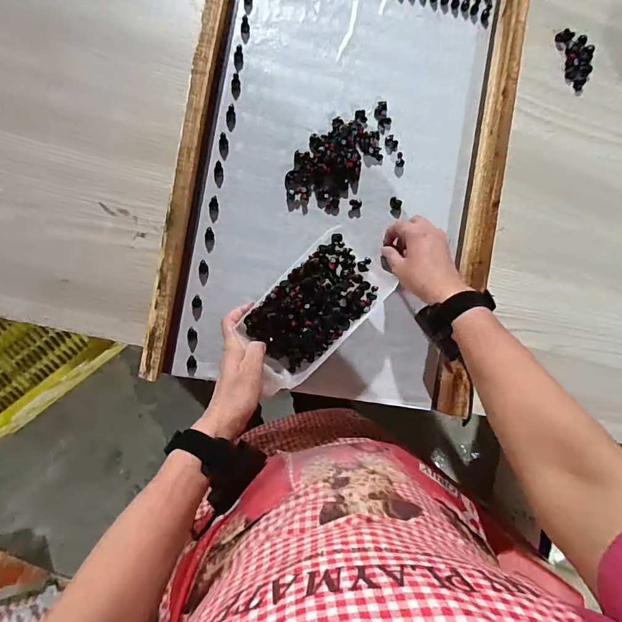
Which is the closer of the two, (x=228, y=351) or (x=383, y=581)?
(x=383, y=581)

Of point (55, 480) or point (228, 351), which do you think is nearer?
point (228, 351)

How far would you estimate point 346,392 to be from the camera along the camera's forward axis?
21.10 inches

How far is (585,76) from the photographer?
587 millimetres

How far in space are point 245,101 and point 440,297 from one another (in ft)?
1.115

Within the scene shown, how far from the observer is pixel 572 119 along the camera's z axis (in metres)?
0.595

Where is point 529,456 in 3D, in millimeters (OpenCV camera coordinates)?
(172, 114, 324)

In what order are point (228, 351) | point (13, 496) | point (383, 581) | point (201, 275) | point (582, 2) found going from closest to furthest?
point (383, 581) → point (228, 351) → point (201, 275) → point (582, 2) → point (13, 496)

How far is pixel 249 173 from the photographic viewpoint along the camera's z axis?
0.519 meters

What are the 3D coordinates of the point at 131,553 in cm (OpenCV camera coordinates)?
(-13.5, 18.2, 31.0)

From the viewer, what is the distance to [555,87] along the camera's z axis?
0.590m

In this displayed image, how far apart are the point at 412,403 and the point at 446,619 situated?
0.378 metres

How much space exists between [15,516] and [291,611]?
1250 millimetres

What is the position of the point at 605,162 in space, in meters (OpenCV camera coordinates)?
(0.432, -0.217, 0.605)

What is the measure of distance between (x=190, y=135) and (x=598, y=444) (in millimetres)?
484

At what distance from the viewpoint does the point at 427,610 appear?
0.184 m

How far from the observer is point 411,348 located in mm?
547

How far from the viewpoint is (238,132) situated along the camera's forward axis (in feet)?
1.682

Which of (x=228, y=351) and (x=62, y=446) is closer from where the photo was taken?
(x=228, y=351)

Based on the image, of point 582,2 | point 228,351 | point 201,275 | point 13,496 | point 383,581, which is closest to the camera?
point 383,581

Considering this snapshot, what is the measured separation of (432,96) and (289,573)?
1.869 ft

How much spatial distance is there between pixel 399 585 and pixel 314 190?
43.7 centimetres

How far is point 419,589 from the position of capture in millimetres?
196
